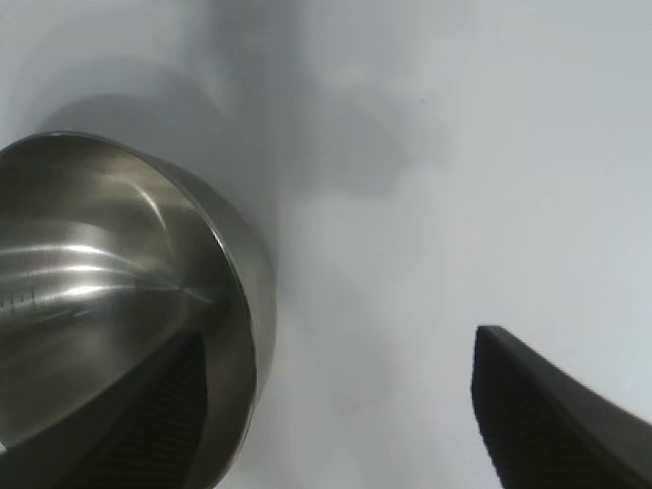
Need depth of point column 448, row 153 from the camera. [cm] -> 27.0 cm
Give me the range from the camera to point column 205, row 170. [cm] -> 30.6 cm
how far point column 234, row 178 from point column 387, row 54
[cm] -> 10.9 cm
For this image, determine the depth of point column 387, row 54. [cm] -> 27.4 cm
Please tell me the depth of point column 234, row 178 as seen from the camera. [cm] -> 30.2 cm
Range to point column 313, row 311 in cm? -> 29.6 cm
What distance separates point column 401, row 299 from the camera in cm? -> 28.2 cm
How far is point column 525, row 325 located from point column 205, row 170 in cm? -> 19.5 cm
